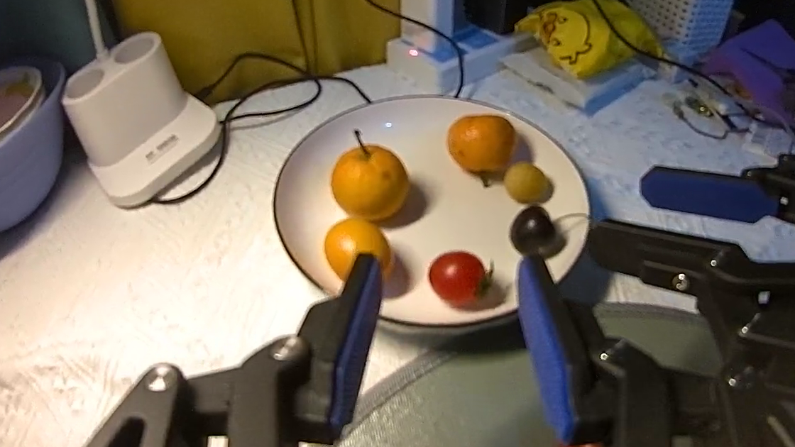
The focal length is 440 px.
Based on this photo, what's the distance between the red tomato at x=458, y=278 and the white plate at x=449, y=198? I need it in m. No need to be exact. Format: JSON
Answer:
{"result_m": 0.08}
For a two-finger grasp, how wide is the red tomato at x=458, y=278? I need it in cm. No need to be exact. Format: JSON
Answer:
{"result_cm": 3}
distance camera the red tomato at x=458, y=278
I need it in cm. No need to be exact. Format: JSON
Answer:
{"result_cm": 19}
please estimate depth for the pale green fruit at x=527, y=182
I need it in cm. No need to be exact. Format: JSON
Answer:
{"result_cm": 25}
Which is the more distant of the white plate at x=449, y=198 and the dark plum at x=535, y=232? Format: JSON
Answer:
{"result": "white plate"}
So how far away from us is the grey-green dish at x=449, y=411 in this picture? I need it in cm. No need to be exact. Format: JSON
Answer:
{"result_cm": 17}
